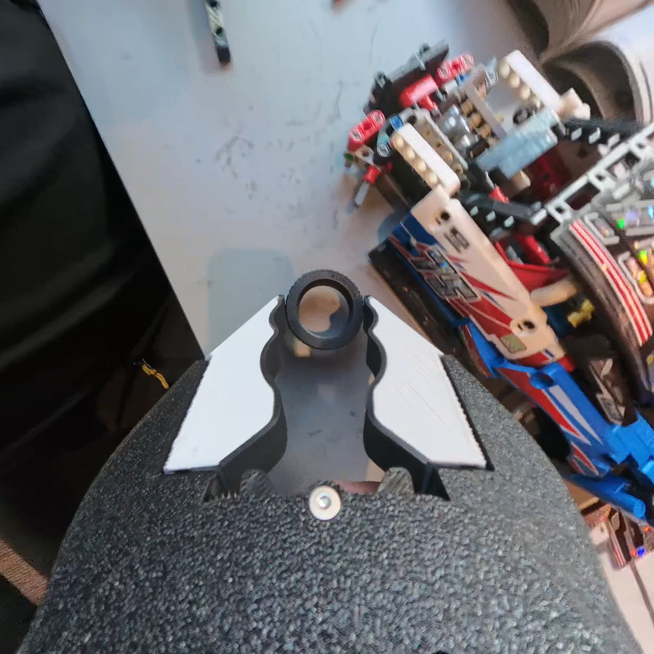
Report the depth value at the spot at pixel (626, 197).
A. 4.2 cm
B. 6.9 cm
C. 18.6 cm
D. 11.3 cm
D.
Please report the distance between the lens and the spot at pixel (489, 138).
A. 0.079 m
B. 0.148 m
B.
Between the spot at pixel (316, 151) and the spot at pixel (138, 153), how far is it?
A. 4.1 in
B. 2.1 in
A.
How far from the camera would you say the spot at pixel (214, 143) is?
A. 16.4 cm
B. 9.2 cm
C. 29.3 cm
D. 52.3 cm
A.
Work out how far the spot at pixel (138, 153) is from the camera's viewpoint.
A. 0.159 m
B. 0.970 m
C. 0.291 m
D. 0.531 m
A.
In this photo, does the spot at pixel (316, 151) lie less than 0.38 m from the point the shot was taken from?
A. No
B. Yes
B.
